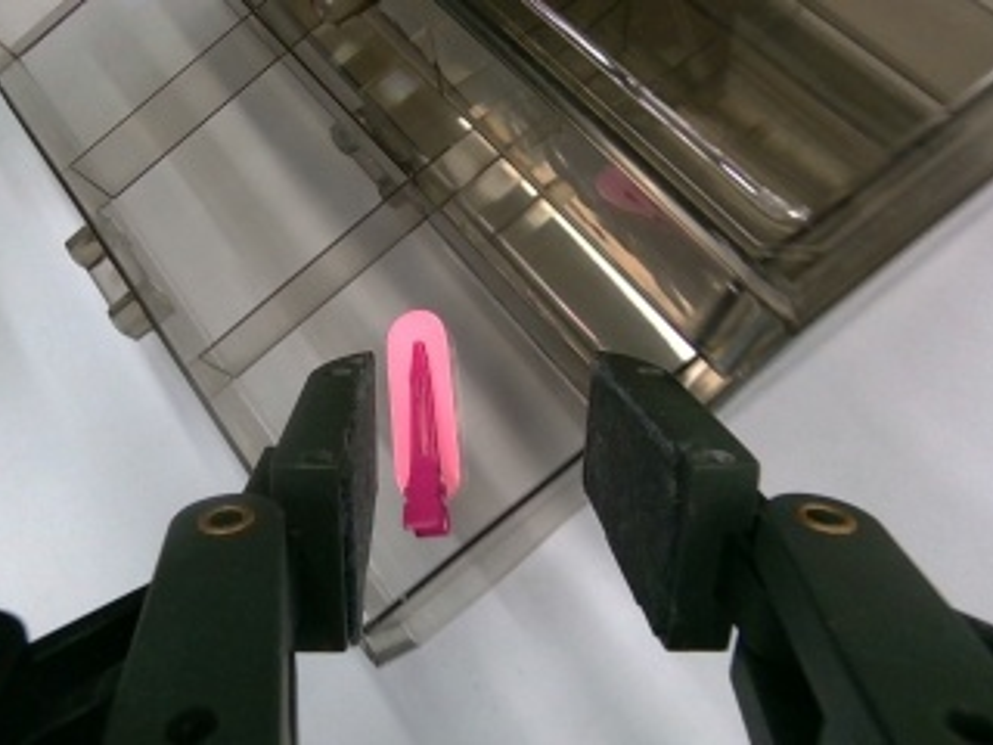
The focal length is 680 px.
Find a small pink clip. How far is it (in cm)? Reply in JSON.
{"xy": [423, 420], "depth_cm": 14.5}
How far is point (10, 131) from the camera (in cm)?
25.3
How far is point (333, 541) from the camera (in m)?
0.074
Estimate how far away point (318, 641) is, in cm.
7.6
